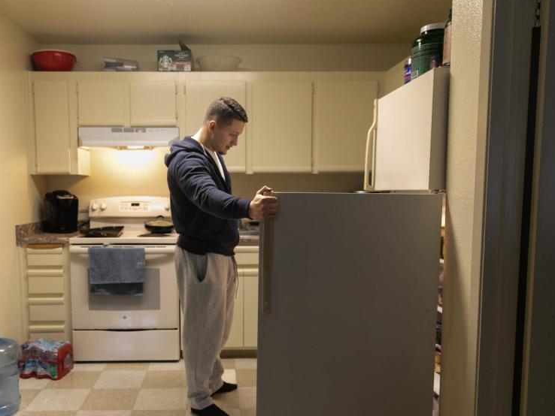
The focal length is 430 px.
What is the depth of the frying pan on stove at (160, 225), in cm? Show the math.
Opposite edges: (144, 225), (173, 225)
True span ≈ 21.3 cm
Span in pixels = 173 - 144 = 29 px
Depth = focal length · true span / span in pixels = 430 · 21.3 / 29 = 315.8 cm
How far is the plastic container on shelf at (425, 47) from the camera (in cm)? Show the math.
Opposite edges: (444, 22), (411, 80)
True span ≈ 25.0 cm
Span in pixels = √((444 - 411)² + (80 - 22)²) = 67 px
Depth = focal length · true span / span in pixels = 430 · 25.0 / 67 = 160.4 cm
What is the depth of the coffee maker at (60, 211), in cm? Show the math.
Opposite edges: (60, 189), (60, 233)
True span ≈ 31.9 cm
Span in pixels = 233 - 189 = 44 px
Depth = focal length · true span / span in pixels = 430 · 31.9 / 44 = 311.8 cm
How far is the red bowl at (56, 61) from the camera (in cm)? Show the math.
Opposite edges: (30, 60), (77, 60)
True span ≈ 33.5 cm
Span in pixels = 77 - 30 = 47 px
Depth = focal length · true span / span in pixels = 430 · 33.5 / 47 = 306.5 cm
